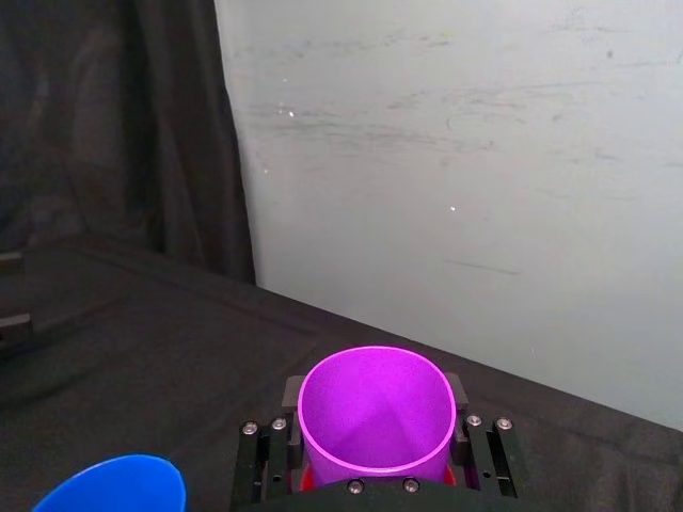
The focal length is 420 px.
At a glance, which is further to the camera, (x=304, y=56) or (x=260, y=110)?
(x=260, y=110)

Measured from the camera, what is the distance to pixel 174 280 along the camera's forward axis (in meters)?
0.56

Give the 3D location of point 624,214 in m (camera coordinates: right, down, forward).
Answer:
(0.345, -0.059, 0.515)

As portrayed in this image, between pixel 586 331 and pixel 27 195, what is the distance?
2.982ft

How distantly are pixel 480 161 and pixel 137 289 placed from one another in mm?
497

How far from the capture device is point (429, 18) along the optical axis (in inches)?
22.41

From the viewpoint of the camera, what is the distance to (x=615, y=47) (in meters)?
0.47

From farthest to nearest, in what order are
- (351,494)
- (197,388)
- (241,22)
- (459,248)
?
(241,22) → (459,248) → (197,388) → (351,494)

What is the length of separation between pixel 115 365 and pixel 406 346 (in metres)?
0.27

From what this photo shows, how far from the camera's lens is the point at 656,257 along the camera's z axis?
1.673 feet

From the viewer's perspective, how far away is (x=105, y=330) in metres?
0.45

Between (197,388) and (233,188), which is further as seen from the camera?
(233,188)

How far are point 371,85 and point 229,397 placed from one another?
51.3 centimetres

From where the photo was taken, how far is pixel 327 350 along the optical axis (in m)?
0.40

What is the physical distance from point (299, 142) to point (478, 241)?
0.37m

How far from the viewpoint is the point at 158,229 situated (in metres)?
0.83

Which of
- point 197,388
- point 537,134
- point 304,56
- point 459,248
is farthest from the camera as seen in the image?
point 304,56

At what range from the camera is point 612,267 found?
1.781 ft

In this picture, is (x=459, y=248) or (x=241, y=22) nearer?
(x=459, y=248)

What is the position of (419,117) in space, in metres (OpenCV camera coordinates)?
(0.111, -0.217, 0.627)

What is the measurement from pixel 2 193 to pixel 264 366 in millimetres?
600

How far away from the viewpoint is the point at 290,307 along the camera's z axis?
1.561 feet

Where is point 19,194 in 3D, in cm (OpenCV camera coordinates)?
(-54.3, -11.4, 69.4)
